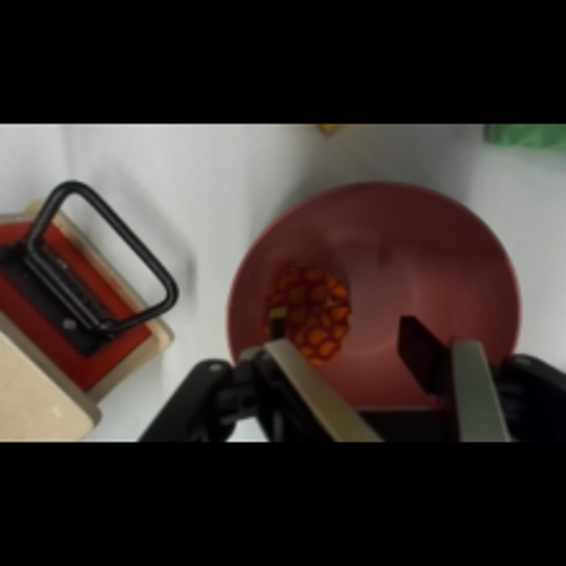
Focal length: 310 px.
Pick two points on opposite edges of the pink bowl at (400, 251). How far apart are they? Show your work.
Real size ≈ 16.6 cm
Opposite edges: (255, 242), (513, 347)
Size in the image = √((513 - 255)² + (347 - 242)²) = 279 px
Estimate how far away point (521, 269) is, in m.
0.227
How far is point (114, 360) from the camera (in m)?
0.207
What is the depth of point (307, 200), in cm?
16.7
